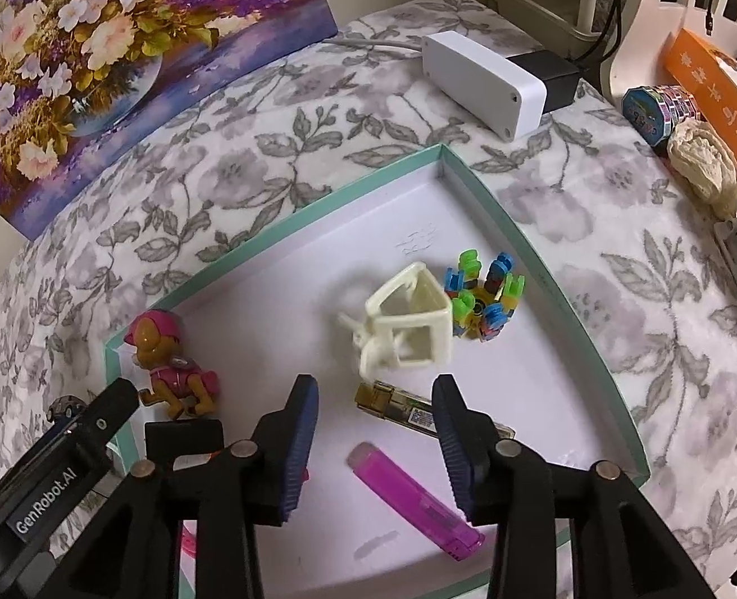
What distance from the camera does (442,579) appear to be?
0.145 m

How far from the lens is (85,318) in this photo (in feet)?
0.880

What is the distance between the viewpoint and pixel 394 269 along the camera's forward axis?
21.0cm

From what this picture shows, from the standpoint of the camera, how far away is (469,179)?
0.194 metres

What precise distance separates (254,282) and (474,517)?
0.203 m

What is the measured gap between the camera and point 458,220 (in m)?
0.212

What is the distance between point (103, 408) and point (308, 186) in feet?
0.669

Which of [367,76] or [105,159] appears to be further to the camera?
[105,159]

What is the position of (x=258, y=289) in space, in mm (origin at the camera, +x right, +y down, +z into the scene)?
(-75, -7, 227)

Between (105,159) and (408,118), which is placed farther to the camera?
(105,159)

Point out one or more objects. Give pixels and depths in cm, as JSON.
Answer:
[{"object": "tray", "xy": [569, 314], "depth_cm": 15.5}, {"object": "pink lighter", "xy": [415, 499], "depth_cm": 15.8}, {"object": "cream toy house", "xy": [406, 319], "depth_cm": 14.6}]

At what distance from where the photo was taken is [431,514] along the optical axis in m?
0.153

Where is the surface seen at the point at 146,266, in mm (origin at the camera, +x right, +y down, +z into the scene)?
(-200, -29, 265)

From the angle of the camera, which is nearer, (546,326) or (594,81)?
(546,326)

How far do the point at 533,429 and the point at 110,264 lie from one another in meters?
0.389

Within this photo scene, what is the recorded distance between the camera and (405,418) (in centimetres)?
16.1

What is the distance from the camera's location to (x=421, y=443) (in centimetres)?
17.5

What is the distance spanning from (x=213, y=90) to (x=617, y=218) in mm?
438
